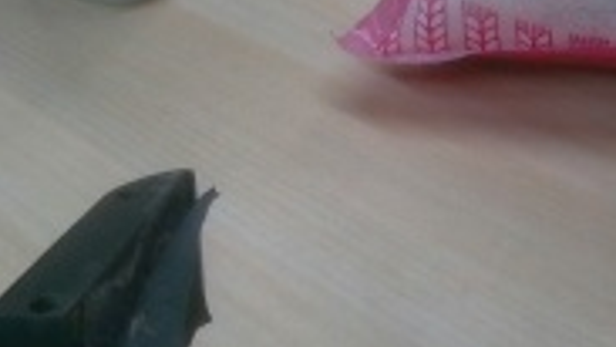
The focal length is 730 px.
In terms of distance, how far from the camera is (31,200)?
19.7cm

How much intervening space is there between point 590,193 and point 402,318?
2.00 inches

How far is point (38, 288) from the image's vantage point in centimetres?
7.0

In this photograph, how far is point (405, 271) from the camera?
0.158 metres

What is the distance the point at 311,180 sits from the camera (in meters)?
0.179

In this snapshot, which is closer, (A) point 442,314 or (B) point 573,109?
(A) point 442,314

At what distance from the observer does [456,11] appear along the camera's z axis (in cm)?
16.9

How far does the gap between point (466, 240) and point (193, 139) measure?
0.078 m

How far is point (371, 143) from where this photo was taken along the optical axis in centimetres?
18.2

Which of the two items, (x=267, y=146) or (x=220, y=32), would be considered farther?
(x=220, y=32)

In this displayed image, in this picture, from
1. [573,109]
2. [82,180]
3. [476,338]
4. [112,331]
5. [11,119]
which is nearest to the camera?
[112,331]

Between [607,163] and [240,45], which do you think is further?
[240,45]

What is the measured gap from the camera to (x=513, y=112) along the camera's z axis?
6.96 inches

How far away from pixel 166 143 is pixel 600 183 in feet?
0.363

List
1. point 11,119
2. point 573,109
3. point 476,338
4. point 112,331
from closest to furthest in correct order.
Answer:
1. point 112,331
2. point 476,338
3. point 573,109
4. point 11,119

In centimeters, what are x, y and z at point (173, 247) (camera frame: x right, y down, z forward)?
(-1.5, 0.9, 8.8)

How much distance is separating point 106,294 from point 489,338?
94 mm

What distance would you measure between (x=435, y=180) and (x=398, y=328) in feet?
0.125

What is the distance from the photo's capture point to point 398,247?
16.2 centimetres

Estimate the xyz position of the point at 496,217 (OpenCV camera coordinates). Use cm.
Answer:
(4.2, 1.0, 16.1)

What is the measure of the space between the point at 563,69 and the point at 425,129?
3.9cm

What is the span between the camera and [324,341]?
0.153 m

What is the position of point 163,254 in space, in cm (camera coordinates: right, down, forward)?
(-1.6, 0.9, 8.6)
